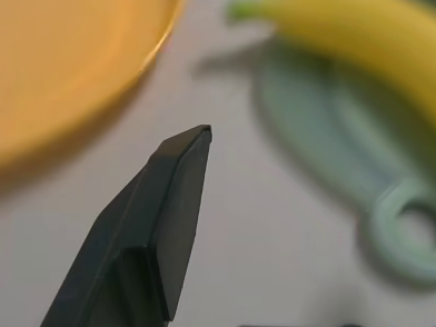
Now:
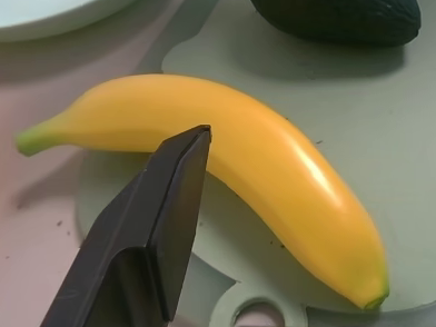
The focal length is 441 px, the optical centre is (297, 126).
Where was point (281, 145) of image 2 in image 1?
out of view
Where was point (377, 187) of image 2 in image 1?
out of view
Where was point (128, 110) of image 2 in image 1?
[335, 6]
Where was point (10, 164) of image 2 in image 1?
[194, 31]
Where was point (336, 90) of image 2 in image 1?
out of view
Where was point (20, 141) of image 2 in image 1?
[229, 7]
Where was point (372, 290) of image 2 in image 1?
out of view
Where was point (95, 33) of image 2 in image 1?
out of view
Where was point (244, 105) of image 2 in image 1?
out of view
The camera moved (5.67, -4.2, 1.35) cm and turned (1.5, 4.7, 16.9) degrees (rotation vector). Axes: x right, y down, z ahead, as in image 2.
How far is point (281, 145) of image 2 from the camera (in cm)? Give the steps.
In image 1: out of view, so can't triangulate
Depth by eye ≈ 16.4 cm
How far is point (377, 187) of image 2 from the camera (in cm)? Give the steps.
In image 1: out of view, so can't triangulate
Depth by eye ≈ 18.7 cm
